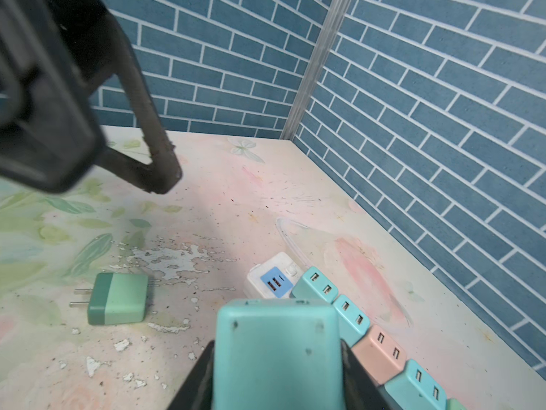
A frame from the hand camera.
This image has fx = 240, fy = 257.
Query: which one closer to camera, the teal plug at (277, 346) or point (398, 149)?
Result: The teal plug at (277, 346).
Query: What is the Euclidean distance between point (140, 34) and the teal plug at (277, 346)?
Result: 59.1 cm.
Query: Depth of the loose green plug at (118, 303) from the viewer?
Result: 22.7 cm.
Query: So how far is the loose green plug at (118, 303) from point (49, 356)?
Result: 5.9 cm.
